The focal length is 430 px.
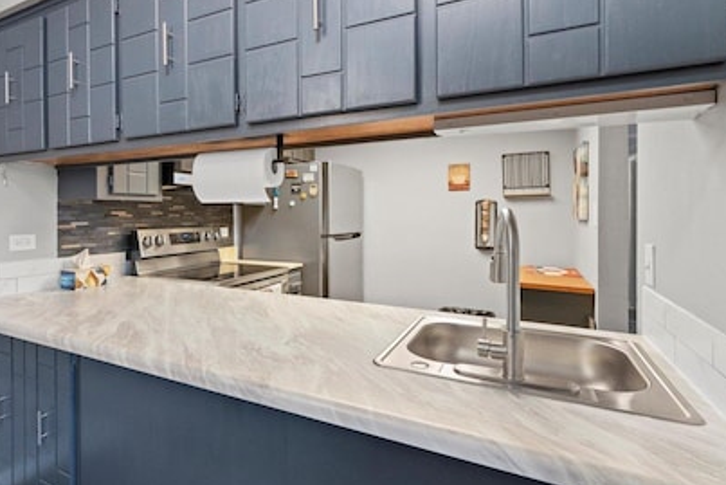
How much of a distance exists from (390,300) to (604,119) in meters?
3.23

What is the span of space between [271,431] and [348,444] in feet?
0.78

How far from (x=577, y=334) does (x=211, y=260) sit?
2.63m

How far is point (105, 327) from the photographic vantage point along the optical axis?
1.43 meters

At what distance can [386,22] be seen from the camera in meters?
1.15

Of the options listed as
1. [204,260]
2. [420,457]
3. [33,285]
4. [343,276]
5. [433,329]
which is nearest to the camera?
[420,457]

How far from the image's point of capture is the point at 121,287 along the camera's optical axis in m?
2.21

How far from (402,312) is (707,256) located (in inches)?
37.8

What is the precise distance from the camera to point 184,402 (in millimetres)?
1292

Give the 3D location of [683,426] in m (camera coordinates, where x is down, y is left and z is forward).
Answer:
(0.34, -0.59, 0.92)

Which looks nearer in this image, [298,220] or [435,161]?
[298,220]

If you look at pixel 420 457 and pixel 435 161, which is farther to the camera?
pixel 435 161

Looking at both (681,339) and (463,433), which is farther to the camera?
(681,339)

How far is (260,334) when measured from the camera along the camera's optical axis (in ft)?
4.67

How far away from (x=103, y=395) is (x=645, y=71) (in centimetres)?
182

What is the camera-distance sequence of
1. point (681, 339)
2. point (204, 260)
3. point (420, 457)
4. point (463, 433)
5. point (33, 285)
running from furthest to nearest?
point (204, 260), point (33, 285), point (681, 339), point (420, 457), point (463, 433)

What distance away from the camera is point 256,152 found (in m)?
1.54

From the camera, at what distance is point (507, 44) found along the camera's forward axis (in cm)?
105

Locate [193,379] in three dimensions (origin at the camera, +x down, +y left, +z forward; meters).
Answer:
(0.36, 0.45, 1.09)

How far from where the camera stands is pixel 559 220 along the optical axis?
150 inches

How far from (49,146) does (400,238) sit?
306 cm

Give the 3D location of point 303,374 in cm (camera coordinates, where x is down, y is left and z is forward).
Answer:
(33, 16, 108)

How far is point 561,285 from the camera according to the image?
2772 mm
